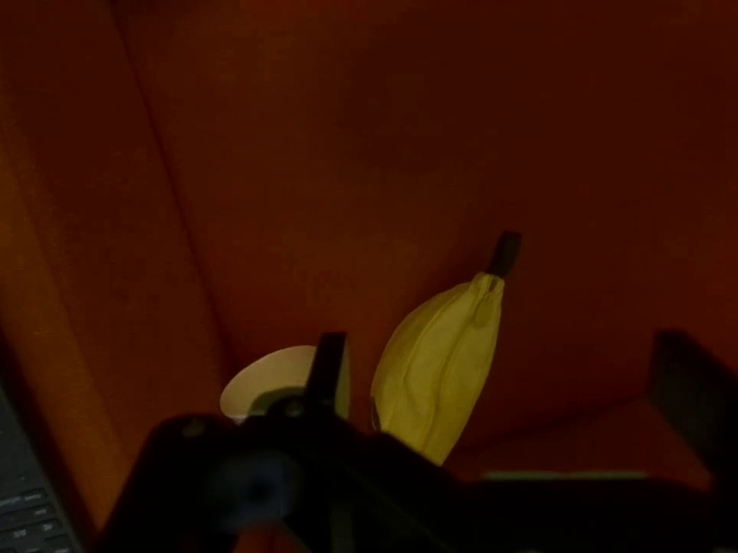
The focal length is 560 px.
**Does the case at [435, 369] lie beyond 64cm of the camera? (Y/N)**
N.

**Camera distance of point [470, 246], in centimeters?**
48.7cm.

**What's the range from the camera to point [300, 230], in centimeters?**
47.6cm.

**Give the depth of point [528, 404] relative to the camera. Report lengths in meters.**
0.523m.

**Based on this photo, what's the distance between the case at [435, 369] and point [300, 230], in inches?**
6.3in.

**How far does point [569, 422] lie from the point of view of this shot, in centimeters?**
52.8cm.

